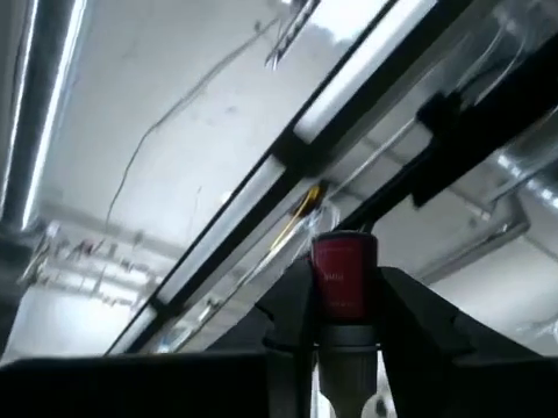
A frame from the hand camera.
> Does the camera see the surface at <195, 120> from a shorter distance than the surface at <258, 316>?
no
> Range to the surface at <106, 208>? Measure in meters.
2.25 m
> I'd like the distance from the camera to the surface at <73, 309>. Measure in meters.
2.80 m
